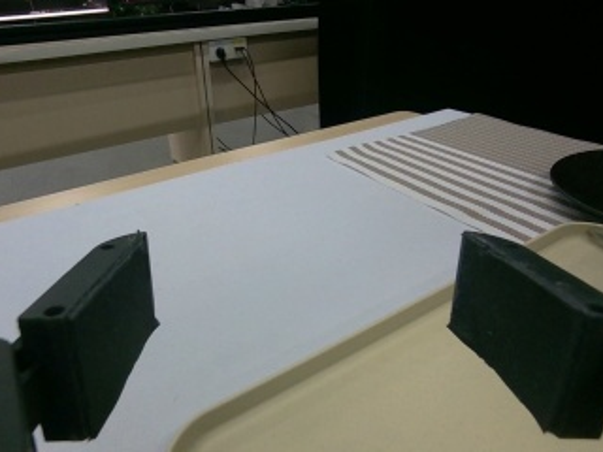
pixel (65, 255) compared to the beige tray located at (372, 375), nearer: the beige tray located at (372, 375)
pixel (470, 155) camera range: 56 cm
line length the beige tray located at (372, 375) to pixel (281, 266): 12 cm
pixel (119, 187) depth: 49 cm
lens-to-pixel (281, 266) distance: 34 cm
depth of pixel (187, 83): 148 cm
